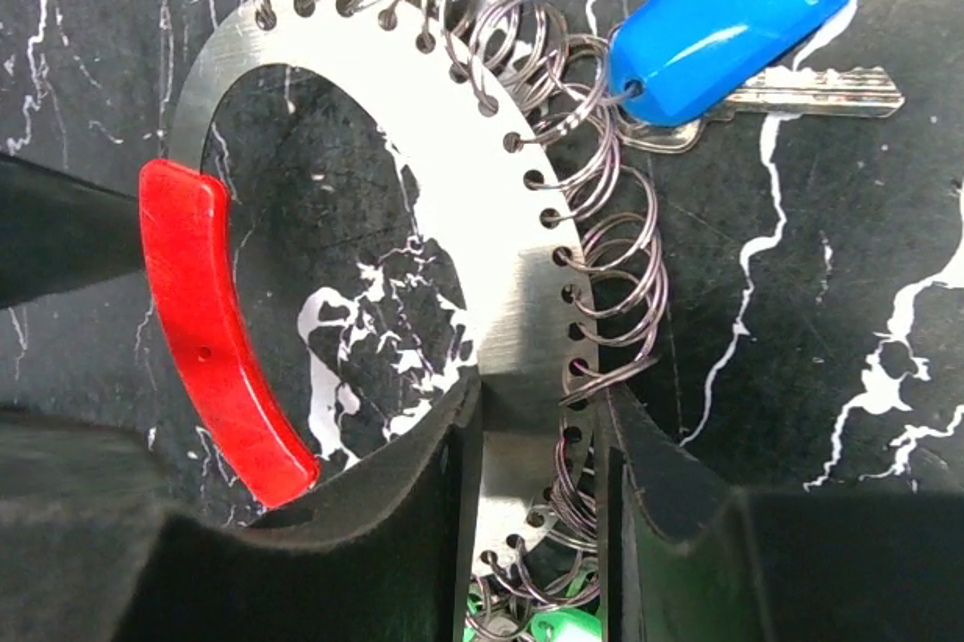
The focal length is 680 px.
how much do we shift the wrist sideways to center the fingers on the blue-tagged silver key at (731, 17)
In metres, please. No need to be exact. 0.03 to the right
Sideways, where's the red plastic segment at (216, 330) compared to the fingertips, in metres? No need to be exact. 0.07 to the left
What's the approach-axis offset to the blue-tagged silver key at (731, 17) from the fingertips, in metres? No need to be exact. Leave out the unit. 0.03
